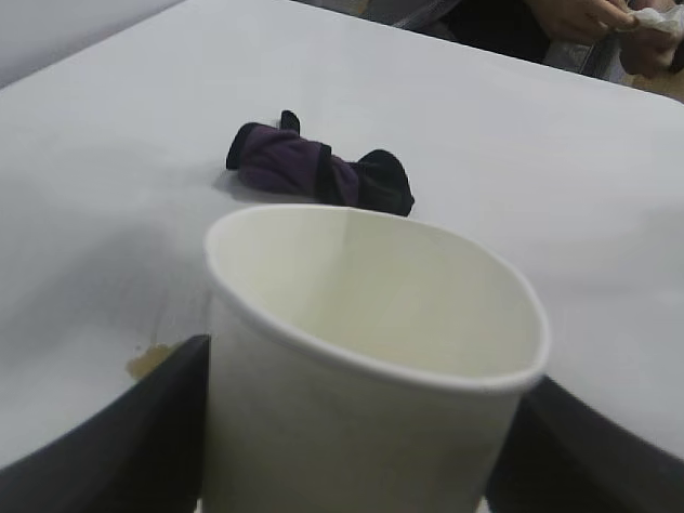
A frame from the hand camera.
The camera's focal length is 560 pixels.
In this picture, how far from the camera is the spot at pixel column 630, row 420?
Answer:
23.7 cm
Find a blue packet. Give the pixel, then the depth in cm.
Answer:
no blue packet visible
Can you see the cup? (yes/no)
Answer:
yes
